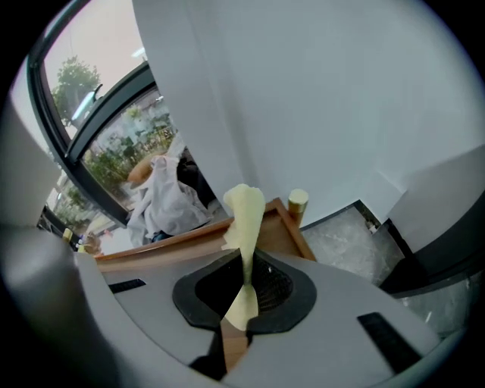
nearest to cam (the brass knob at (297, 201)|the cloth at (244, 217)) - The cloth.
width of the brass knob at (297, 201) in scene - 2.3 cm.
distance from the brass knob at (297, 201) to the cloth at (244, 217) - 6.8 cm.
